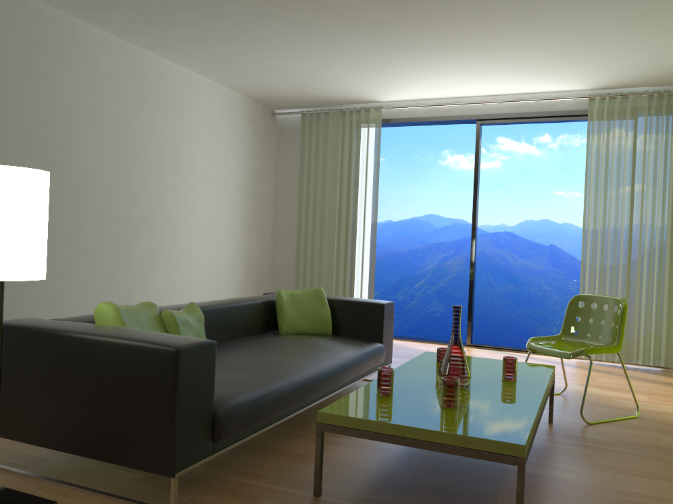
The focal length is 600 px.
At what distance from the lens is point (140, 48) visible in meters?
5.11

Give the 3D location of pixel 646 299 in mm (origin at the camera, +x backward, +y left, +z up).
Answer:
(-5578, -2897, -447)

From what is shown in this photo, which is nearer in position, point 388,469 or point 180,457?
point 180,457

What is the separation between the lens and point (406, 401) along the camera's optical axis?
264 centimetres

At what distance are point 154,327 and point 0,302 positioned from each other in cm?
87

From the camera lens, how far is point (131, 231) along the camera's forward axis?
5.10 meters

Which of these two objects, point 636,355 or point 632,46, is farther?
point 636,355

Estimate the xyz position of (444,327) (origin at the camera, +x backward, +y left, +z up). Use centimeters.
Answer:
(-1254, -226, -159)

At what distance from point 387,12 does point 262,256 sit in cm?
366

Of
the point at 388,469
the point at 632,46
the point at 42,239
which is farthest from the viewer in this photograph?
the point at 632,46

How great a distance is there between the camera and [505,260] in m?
12.2

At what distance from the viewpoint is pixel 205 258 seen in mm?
6075

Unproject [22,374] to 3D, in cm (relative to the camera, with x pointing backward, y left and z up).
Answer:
(-247, 129, -50)

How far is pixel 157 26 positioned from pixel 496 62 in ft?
9.10

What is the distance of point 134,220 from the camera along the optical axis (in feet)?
16.8

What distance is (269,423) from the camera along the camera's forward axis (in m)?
2.82

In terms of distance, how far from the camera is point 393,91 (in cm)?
616

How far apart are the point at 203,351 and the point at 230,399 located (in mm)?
316

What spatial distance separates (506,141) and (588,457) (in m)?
10.0

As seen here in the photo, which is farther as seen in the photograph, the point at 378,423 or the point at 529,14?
the point at 529,14

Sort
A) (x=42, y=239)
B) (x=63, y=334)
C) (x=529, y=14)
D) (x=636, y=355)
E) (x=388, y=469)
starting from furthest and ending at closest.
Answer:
(x=636, y=355) > (x=529, y=14) > (x=388, y=469) > (x=63, y=334) > (x=42, y=239)

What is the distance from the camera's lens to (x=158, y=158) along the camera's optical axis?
5.37 metres

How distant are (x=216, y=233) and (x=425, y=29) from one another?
302 centimetres
